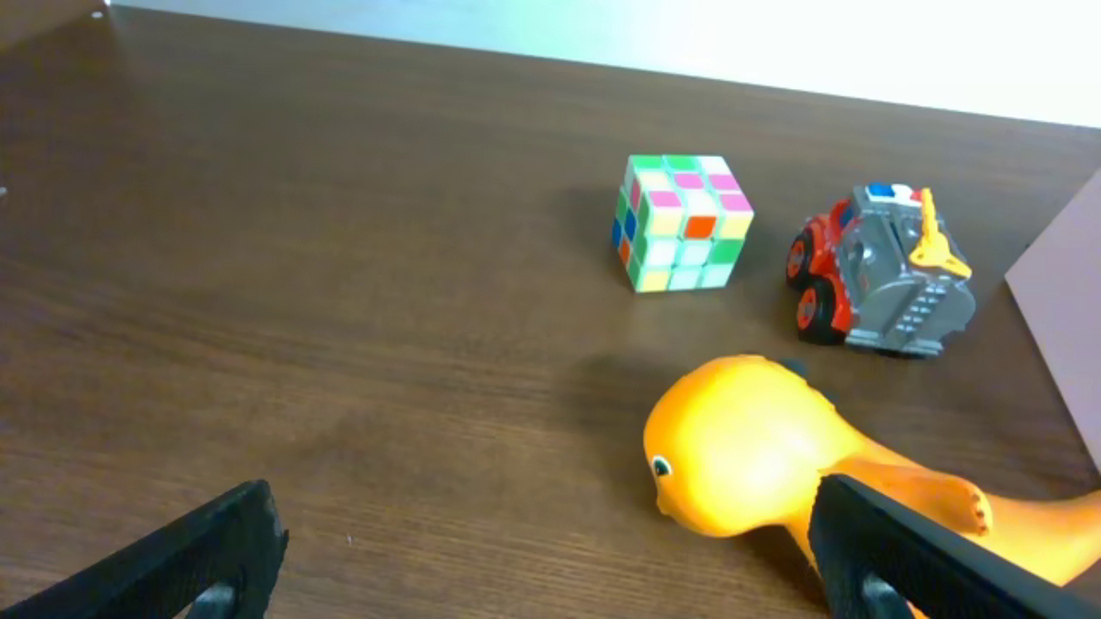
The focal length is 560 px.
**If you sort the toy car and the coloured cube located at <682, 208> by x ascending, which is at index 0, the coloured cube located at <682, 208> or the toy car?**
the coloured cube

**After exchanging the positions of the yellow toy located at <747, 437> and the coloured cube located at <682, 208>, would the camera see the coloured cube located at <682, 208> as the nearer of the two?**
yes

**Two claims: the toy car is to the left of the coloured cube located at <682, 208>, or the toy car is to the right of the coloured cube located at <682, 208>, from the camera's view. Which direction appears in the false claim: left or right?**
left

**Which image half, right or left, should the arm drop a lid in so it is on the other side from the yellow toy?**
left

**Would you need to subtract from the yellow toy's x-coordinate to reach the centre's x?**
yes

**If this photo were rotated 180 degrees, which would then sit nearer the bottom edge, the yellow toy or the coloured cube located at <682, 208>?**
the coloured cube

